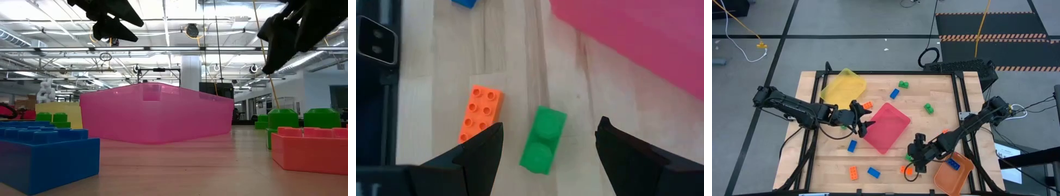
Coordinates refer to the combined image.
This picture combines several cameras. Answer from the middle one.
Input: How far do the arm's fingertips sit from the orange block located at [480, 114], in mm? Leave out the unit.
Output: 98
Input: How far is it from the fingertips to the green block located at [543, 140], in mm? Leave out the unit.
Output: 57
